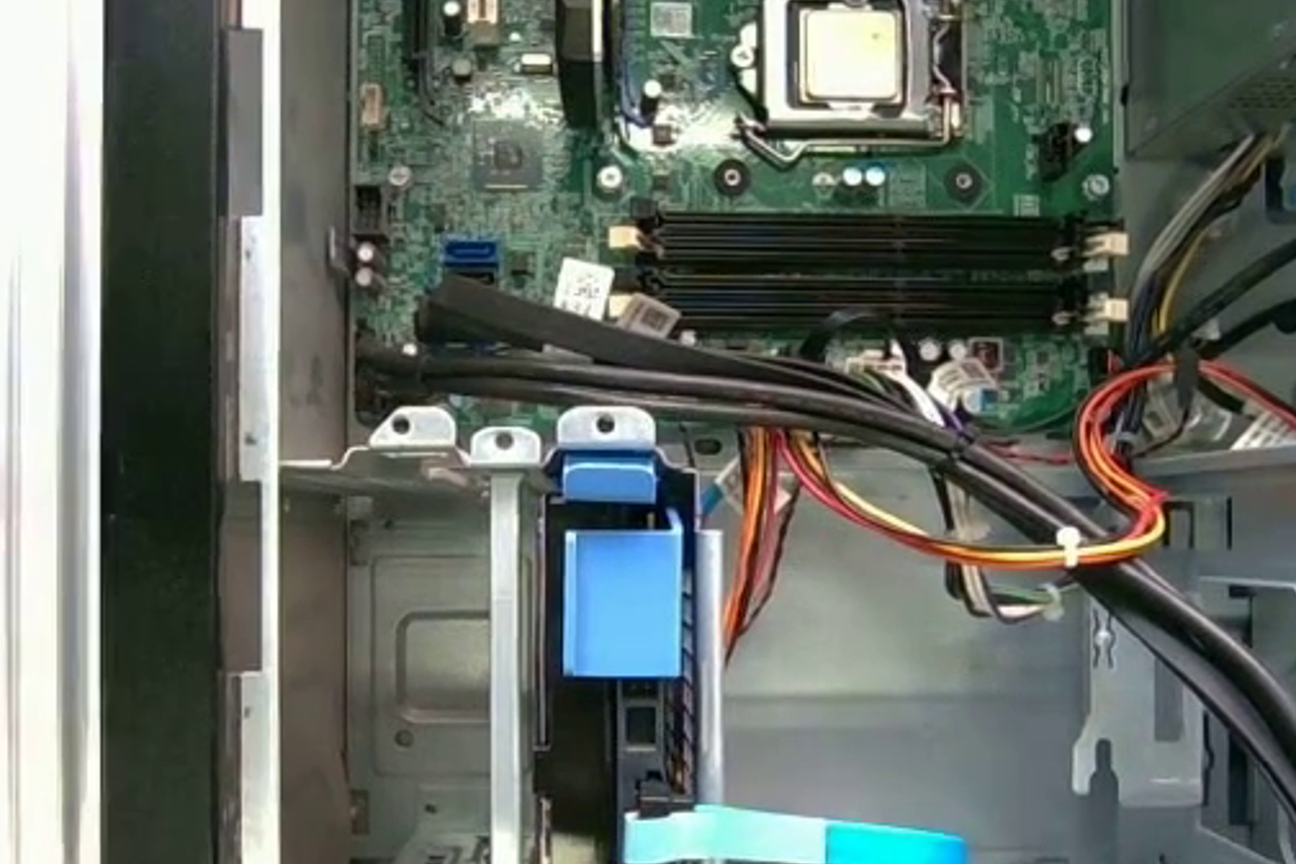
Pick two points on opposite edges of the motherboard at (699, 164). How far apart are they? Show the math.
Real size ≈ 24.6 cm
Edge pixels: (353, 164), (1114, 164)
Apparent size = 1114 - 353 = 761 px
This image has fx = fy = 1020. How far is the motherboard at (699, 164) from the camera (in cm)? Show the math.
Distance = focal length × real size / apparent size = 1020 × 24.6 / 761 = 33.0 cm
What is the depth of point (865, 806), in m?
0.340
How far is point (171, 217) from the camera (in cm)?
16.4
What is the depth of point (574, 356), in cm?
25.7
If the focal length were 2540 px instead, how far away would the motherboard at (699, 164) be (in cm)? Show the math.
Distance = focal length × real size / apparent size = 2540 × 24.6 / 761 = 82.1 cm
